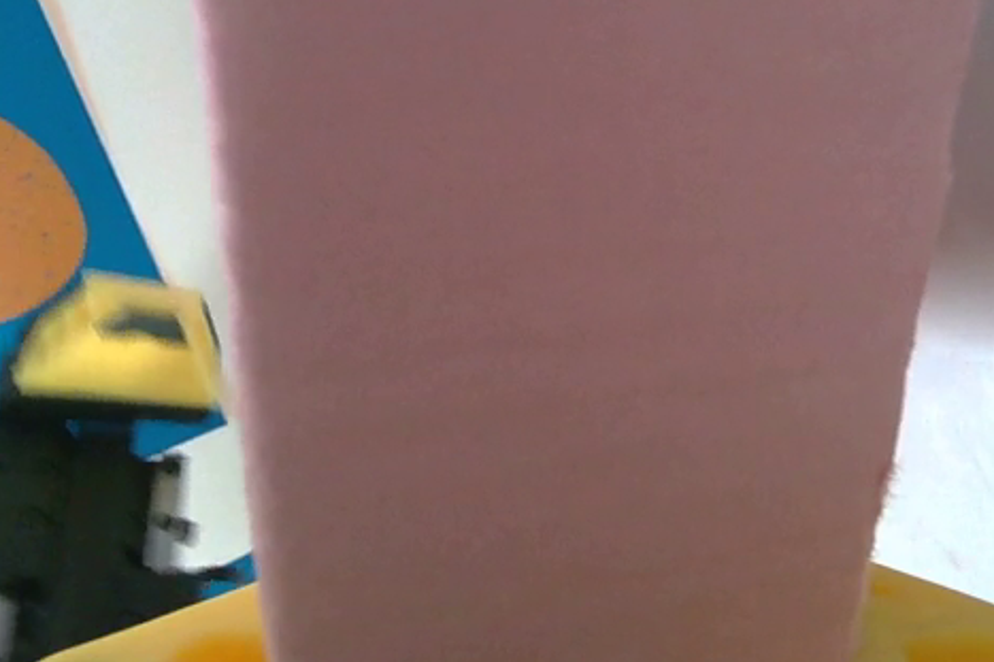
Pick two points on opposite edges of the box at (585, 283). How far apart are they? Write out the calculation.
Actual size ≈ 4.3 cm
Endpoints: (230, 283), (924, 283)
Size in pixels = 924 − 230 = 694 px
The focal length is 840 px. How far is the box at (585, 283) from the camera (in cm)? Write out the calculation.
Depth = focal length × actual size / size in pixels = 840 × 4.3 / 694 = 5.2 cm
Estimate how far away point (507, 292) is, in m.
0.048
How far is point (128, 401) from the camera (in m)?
0.268
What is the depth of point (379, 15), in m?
0.043
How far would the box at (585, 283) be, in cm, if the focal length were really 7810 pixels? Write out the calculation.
Depth = focal length × actual size / size in pixels = 7810 × 4.3 / 694 = 48.4 cm
